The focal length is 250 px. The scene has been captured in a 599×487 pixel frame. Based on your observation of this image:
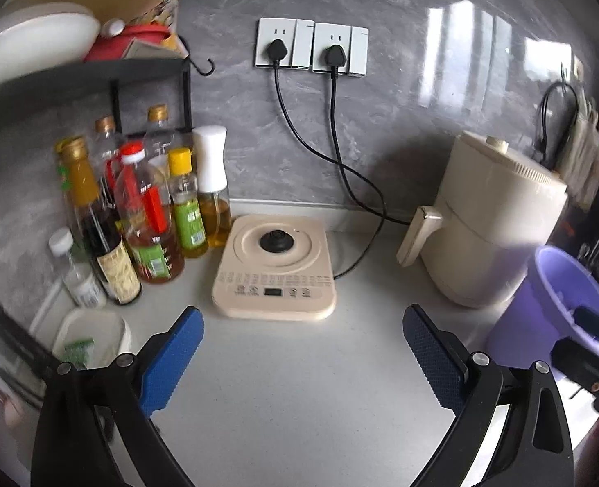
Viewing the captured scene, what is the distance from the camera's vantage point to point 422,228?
351 mm

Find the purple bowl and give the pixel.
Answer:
[556,299]

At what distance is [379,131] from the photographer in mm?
400

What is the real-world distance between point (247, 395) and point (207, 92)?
44.7cm

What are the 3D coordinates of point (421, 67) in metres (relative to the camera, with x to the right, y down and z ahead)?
(0.210, -0.304, 0.319)

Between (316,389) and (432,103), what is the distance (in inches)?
19.26

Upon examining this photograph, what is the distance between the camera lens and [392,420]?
0.223m

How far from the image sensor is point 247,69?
32.9 centimetres

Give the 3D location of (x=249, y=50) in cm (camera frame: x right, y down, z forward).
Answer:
(-8.1, -30.6, 30.9)

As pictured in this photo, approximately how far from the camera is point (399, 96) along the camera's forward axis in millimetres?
357

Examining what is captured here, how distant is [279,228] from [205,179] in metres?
0.158

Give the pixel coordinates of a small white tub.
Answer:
(93, 336)

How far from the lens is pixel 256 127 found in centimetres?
39.4

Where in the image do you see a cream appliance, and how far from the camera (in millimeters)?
(491, 225), 272 millimeters

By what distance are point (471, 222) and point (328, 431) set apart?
0.331 metres

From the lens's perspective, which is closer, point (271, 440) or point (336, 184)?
point (271, 440)

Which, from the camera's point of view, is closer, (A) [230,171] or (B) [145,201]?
(B) [145,201]

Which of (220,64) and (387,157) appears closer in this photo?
(220,64)

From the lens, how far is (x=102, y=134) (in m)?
0.268

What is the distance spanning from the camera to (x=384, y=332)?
1.063ft
